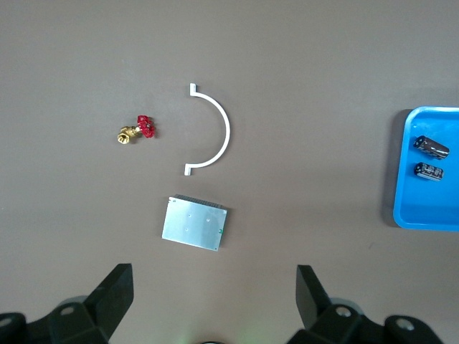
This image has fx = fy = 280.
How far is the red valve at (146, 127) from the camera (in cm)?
62.7
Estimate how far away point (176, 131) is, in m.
0.622
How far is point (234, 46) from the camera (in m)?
0.590
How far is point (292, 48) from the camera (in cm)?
58.6
